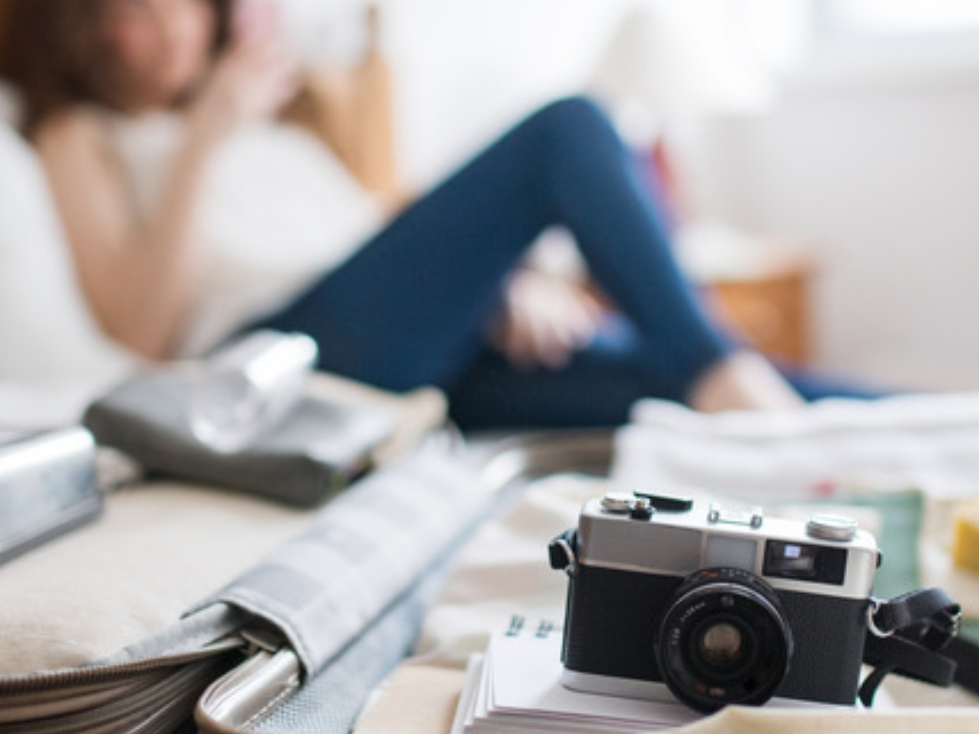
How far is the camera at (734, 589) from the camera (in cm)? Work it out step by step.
Edge pixels: (550, 566), (877, 607)
Physical size ~ 15.9 cm
Apparent size = sqrt((877 - 550)**2 + (607 - 566)**2) = 330 px
Focal length ~ 1210 px
Depth = focal length * physical size / apparent size = 1210 * 15.9 / 330 = 58.3 cm
